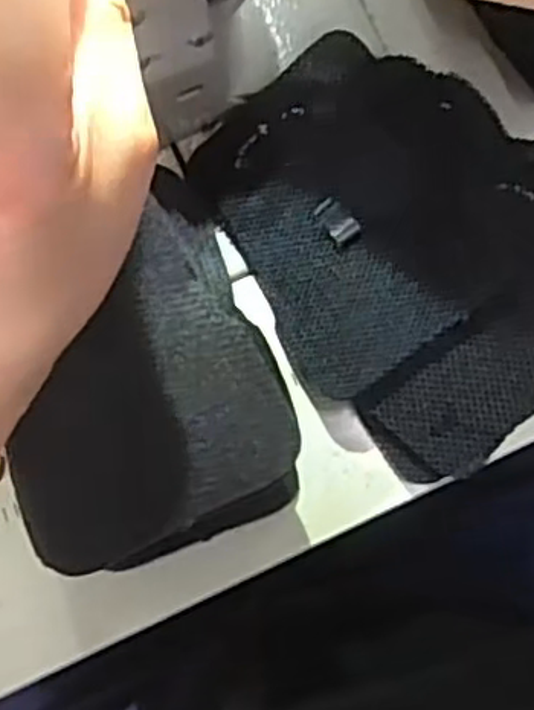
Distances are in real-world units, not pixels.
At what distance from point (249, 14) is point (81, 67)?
0.182m

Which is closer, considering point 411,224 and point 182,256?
point 182,256

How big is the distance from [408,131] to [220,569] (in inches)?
7.48

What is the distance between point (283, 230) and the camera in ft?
1.198

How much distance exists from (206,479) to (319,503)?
0.311ft

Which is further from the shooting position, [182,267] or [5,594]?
[5,594]

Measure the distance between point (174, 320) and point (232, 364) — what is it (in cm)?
2.4

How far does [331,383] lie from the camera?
362 mm

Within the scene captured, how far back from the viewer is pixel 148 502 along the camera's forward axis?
0.291 metres

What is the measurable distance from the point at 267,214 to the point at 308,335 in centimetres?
5.2

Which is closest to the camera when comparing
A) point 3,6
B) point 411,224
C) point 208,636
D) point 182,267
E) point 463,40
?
point 3,6

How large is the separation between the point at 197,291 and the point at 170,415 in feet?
0.136

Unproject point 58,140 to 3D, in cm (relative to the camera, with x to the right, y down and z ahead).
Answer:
(-4.0, -4.1, 17.6)

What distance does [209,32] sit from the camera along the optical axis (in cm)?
28.2

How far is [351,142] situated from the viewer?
14.08 inches

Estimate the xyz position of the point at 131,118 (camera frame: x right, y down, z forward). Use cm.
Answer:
(-3.1, -5.5, 21.0)

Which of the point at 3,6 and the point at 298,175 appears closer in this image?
the point at 3,6

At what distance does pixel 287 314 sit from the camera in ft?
1.205

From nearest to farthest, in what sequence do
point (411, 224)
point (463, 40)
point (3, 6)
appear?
point (3, 6) < point (411, 224) < point (463, 40)

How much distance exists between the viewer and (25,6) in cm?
17.2

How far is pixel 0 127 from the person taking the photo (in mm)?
169

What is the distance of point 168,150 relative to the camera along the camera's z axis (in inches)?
14.87

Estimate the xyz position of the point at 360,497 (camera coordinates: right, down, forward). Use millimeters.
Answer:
(38, 58, 376)
